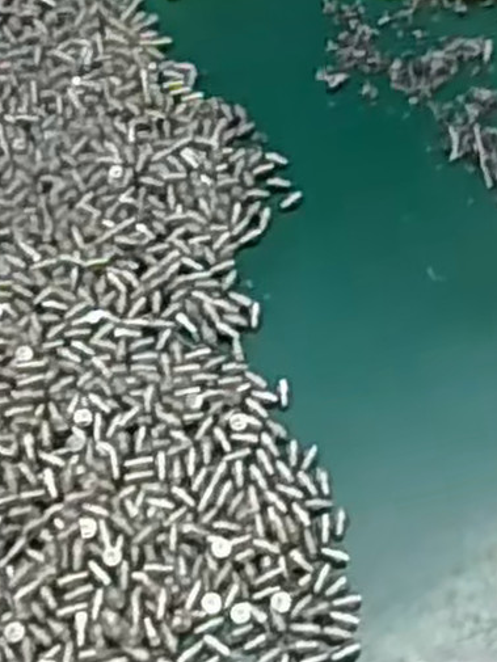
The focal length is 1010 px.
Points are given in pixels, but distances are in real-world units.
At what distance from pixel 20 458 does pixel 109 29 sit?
213 millimetres

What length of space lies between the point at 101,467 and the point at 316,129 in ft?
0.594

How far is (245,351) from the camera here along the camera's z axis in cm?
38.0

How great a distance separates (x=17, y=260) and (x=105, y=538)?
0.393 ft

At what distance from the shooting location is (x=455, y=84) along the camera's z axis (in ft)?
1.495

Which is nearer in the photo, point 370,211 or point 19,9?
point 370,211

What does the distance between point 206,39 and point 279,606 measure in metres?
0.269

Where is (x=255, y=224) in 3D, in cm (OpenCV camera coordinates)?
(0.3, -4.3, 41.1)

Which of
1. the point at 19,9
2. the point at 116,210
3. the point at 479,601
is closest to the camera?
the point at 479,601

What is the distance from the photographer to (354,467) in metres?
0.355

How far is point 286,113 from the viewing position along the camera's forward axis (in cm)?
44.7

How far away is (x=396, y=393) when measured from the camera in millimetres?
370

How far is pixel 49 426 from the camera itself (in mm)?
358

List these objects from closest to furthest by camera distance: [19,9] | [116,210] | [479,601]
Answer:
[479,601] < [116,210] < [19,9]

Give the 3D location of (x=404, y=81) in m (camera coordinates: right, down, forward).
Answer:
(0.071, -0.114, 0.457)

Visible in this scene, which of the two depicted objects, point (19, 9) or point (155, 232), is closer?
point (155, 232)

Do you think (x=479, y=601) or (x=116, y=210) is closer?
(x=479, y=601)

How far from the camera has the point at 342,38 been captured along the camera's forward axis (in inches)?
18.53

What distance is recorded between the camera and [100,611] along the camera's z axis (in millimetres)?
326

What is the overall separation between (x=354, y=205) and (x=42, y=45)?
159mm

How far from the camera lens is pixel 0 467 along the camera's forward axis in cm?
34.8

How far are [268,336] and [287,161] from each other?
8.8cm

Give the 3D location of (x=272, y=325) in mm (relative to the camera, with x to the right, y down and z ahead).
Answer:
(9, -2, 386)
